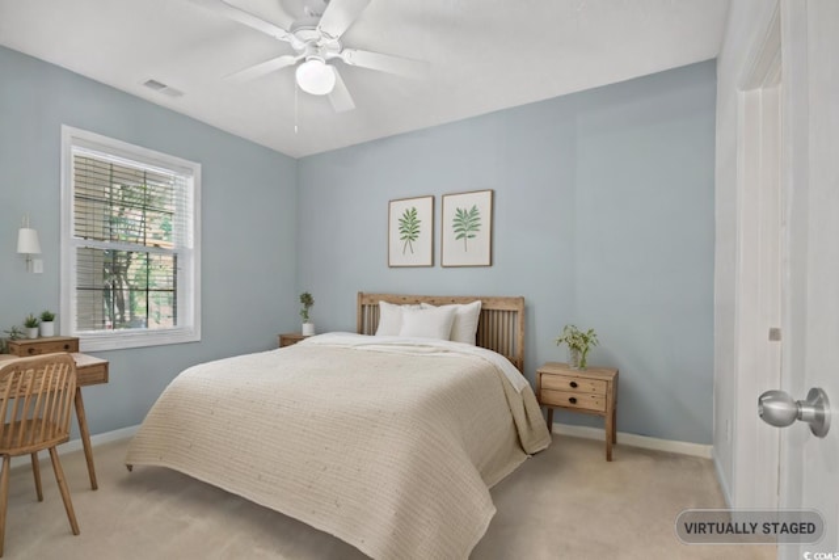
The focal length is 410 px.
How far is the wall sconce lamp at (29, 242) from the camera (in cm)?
271.1
